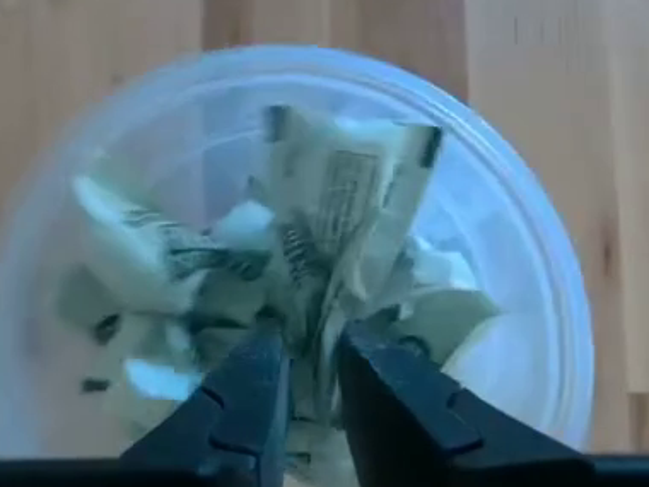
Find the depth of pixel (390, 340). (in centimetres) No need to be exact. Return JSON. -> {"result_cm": 11}
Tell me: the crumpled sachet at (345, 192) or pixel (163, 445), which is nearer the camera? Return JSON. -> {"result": "pixel (163, 445)"}
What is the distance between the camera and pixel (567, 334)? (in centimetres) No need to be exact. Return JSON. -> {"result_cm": 18}
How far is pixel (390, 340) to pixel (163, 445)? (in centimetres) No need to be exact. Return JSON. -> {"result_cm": 6}
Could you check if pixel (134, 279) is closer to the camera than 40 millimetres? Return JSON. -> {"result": false}
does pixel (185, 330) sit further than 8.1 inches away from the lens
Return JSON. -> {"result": false}
